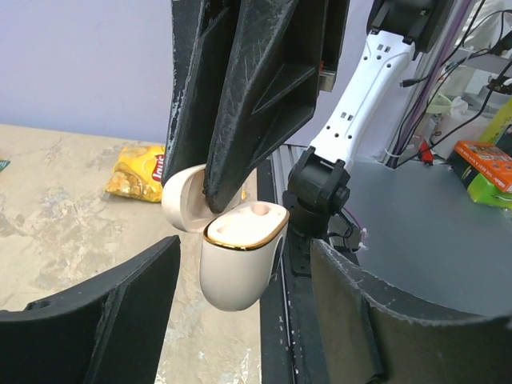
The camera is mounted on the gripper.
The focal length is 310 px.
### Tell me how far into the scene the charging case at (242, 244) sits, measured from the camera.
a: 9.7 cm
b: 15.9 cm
a

